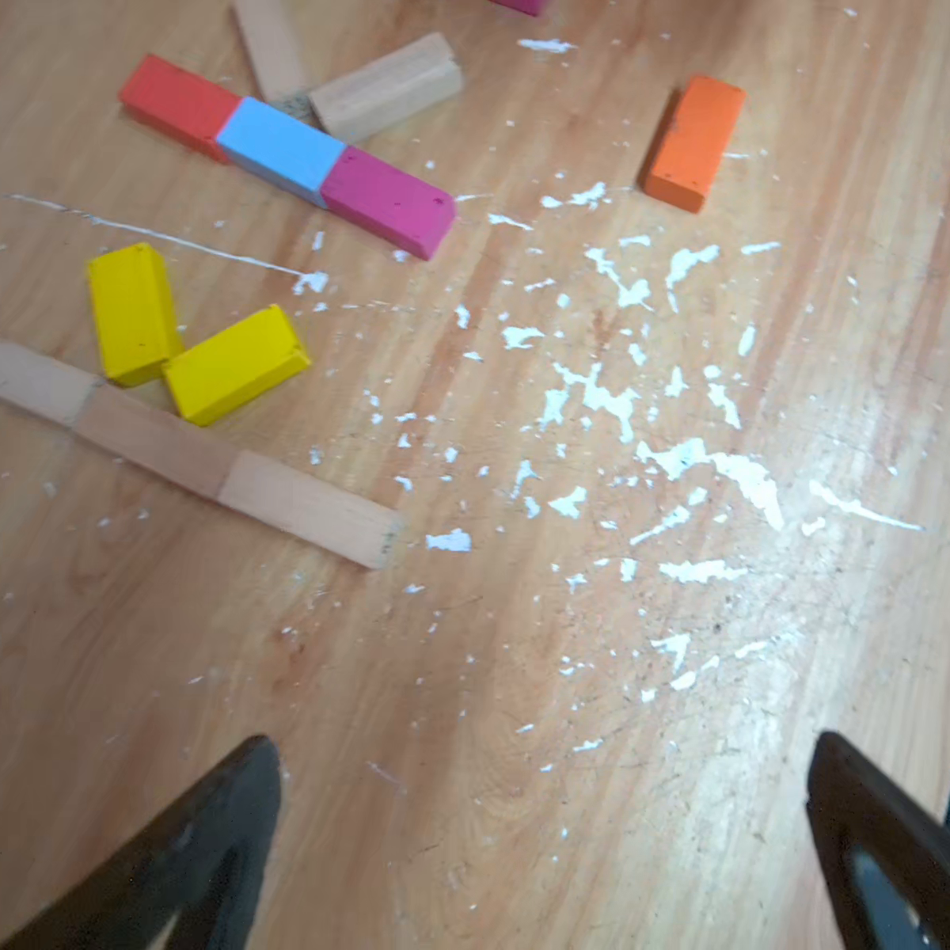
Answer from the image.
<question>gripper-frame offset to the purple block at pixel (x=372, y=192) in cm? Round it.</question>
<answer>Looks like 8 centimetres to the left, 8 centimetres up and 22 centimetres forward.</answer>
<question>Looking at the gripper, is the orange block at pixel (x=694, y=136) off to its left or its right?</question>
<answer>From what I can see, right.</answer>
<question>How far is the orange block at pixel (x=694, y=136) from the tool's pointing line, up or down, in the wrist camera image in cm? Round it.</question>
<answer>The orange block at pixel (x=694, y=136) is 10 centimetres up.</answer>
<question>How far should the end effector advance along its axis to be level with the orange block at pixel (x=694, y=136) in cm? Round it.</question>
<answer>24 centimetres from the fingertips.</answer>
